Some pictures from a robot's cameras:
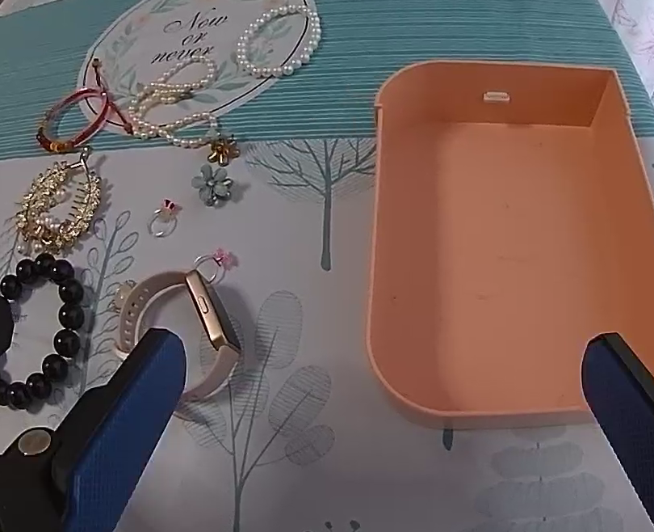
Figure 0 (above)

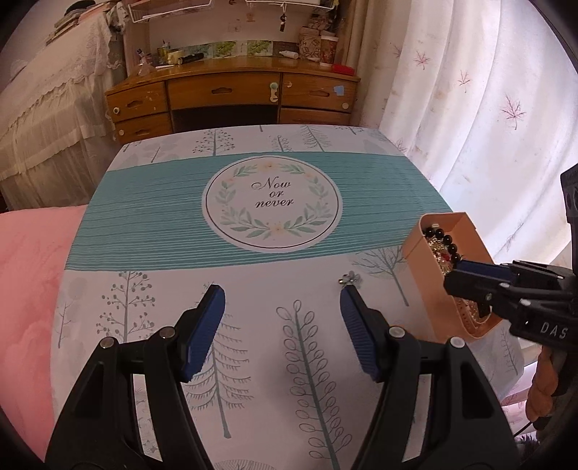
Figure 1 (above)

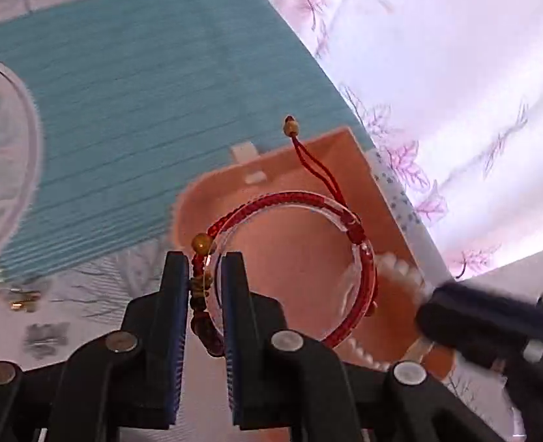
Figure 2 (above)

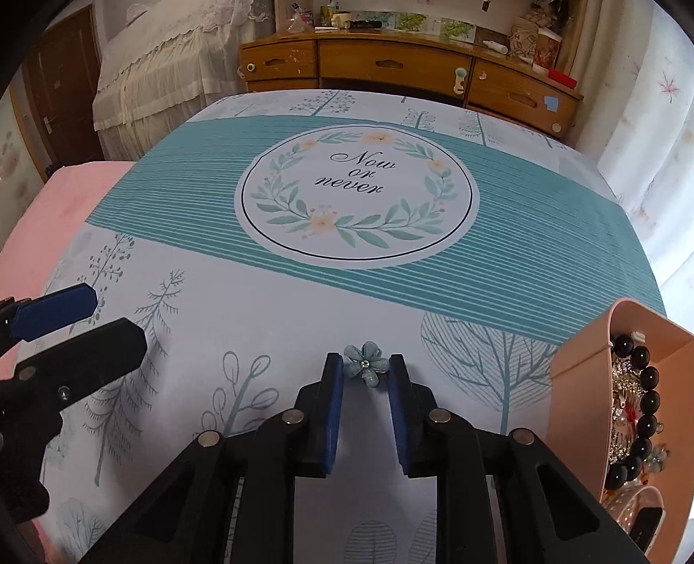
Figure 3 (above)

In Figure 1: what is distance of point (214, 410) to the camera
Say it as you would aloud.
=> fourteen centimetres
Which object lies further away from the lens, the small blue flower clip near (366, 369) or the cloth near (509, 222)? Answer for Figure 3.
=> the cloth
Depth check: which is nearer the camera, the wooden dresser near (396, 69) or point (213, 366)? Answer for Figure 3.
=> point (213, 366)
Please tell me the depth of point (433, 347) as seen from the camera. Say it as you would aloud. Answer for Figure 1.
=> six centimetres
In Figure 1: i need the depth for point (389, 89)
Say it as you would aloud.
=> sixty centimetres
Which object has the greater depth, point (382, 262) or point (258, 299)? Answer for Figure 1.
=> point (382, 262)
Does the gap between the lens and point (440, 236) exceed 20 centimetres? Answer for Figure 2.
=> yes
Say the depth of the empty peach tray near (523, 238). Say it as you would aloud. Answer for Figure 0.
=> twenty-four centimetres
